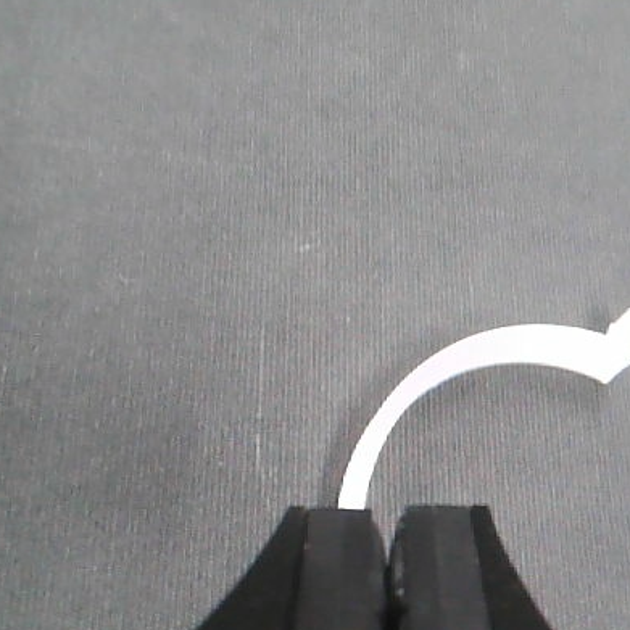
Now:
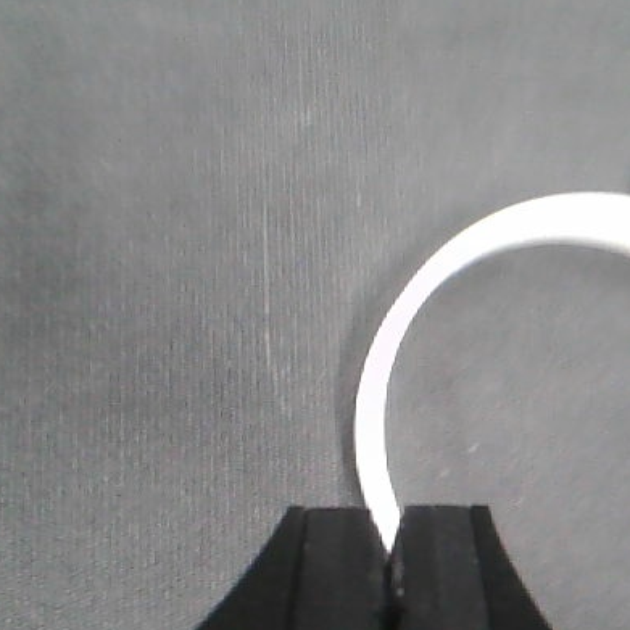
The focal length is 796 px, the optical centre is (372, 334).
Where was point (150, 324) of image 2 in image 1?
[150, 423]
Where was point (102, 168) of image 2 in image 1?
[119, 280]
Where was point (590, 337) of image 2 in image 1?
[553, 454]
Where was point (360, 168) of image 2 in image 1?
[349, 292]
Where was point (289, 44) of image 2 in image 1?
[292, 184]
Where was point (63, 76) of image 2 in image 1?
[91, 200]
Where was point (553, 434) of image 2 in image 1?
[519, 543]
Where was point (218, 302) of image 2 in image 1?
[215, 405]
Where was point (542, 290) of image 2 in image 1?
[510, 409]
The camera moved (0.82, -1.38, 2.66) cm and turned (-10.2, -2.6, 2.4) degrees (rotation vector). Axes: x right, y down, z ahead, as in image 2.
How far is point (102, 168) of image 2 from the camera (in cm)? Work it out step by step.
In image 1: (119, 280)
Lens distortion: small
Corrected for the turn = (119, 280) rotated by (10.2, 2.6, -2.4) degrees = (147, 146)
Parallax in x = 147 - 102 = 45 px
Pixels from centre = 147 - 372 = -225 px
Depth = (focal length * move right - pixels from centre * move ahead) / parallax = (796 * 0.82 - (-225) * 2.66) / 45 = (652.72 - (-598.5)) / 45 = 1251.22 / 45 = 27.8 cm
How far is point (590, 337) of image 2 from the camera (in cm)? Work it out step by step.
In image 1: (553, 454)
Lens distortion: small
Corrected for the turn = (553, 454) rotated by (10.2, 2.6, -2.4) degrees = (591, 304)
Parallax in y = 304 - 337 = -33 px
Pixels from centre = 304 - 334 = -30 px
Depth = (focal length * move down - pixels from centre * move ahead) / parallax = (796 * (-1.38) - (-30) * 2.66) / (-33) = (-1098.48 - (-79.8)) / (-33) = -1018.68 / (-33) = 30.9 cm
